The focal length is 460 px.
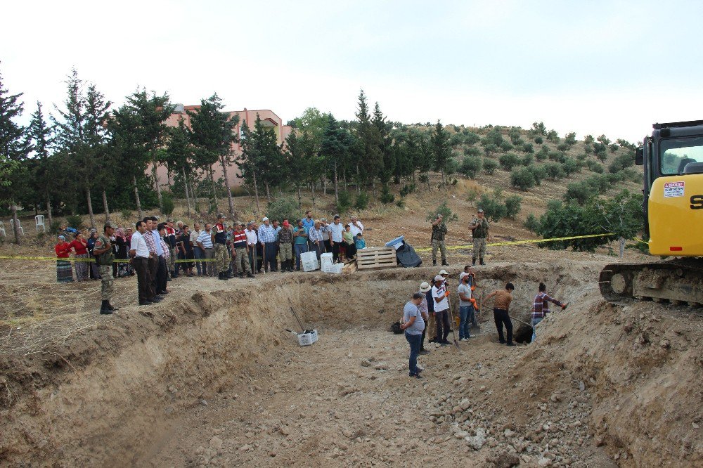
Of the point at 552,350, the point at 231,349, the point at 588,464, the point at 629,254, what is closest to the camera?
the point at 588,464

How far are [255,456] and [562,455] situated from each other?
189 inches

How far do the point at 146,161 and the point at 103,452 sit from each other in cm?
2288

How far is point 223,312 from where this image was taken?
36.2 ft

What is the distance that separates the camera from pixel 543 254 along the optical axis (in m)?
16.7

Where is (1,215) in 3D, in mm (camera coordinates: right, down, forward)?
(-19399, -1033, 25703)

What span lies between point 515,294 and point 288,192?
24.3 meters

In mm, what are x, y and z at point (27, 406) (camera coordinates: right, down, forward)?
(-4473, 2384, 6402)

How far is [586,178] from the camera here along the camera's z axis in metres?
42.9

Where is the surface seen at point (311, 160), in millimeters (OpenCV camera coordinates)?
(-2933, -5331, 33625)

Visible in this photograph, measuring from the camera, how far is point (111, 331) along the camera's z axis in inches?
316

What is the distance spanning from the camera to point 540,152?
1965 inches

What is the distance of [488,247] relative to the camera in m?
19.2

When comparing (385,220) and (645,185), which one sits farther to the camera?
(385,220)

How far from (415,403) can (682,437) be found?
457cm

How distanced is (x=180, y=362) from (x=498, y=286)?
369 inches

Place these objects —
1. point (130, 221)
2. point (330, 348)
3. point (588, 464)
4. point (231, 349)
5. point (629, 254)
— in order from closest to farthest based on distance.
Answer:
point (588, 464) < point (231, 349) < point (330, 348) < point (629, 254) < point (130, 221)

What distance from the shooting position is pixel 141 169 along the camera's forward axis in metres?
26.3

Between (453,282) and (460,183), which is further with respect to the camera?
(460,183)

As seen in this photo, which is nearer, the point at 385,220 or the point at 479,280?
the point at 479,280

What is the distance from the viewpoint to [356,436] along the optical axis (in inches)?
318

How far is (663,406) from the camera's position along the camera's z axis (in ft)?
17.9

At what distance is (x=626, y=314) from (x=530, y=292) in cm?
682
